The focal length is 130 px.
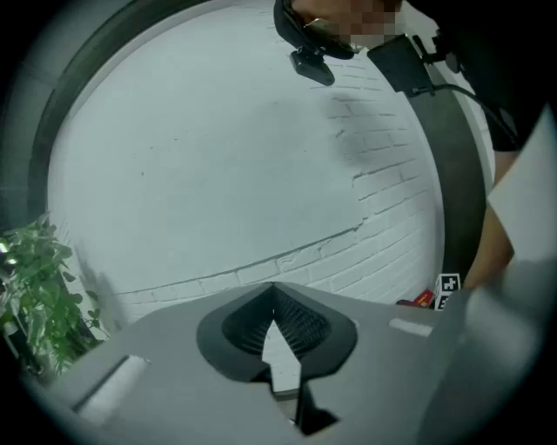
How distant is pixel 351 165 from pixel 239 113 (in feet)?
1.05

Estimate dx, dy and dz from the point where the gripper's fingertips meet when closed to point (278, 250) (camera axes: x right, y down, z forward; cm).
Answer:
(-0.6, 2.0, 21.5)

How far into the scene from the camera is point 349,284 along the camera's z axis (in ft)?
1.17

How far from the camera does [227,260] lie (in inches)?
12.61

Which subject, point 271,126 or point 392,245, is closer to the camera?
point 271,126

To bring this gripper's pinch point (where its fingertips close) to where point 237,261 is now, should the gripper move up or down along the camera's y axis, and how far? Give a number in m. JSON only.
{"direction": "down", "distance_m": 0.049}

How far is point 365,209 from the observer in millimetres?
327

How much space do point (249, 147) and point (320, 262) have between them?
0.35 metres

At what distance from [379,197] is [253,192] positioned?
35.3cm

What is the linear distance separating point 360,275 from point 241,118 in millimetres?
560

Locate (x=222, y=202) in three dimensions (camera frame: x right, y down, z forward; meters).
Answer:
(-0.134, -0.047, 0.301)

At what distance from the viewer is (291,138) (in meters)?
0.29

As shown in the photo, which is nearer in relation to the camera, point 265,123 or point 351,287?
point 265,123

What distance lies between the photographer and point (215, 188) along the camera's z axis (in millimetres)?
295

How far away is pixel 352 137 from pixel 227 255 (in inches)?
18.25

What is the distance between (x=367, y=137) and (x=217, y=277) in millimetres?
587

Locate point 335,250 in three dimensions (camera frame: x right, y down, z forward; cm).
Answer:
(15.5, 7.9, 33.6)

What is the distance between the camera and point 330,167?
307 millimetres

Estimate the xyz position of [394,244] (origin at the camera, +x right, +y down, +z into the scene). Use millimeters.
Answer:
(388, 77, 351)

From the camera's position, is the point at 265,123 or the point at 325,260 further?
the point at 325,260

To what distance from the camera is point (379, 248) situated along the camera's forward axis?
0.35 meters

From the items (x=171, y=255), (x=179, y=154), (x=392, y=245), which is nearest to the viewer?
(x=179, y=154)

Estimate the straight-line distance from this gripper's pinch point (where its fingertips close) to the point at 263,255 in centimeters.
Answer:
22.2

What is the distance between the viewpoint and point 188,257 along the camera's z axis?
0.31 m

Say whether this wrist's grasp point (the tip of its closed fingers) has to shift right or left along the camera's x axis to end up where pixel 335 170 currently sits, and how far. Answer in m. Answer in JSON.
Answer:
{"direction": "right", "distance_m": 0.138}

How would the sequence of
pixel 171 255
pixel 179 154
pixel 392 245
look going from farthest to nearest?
pixel 392 245 > pixel 171 255 > pixel 179 154

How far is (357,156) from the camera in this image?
0.31 meters
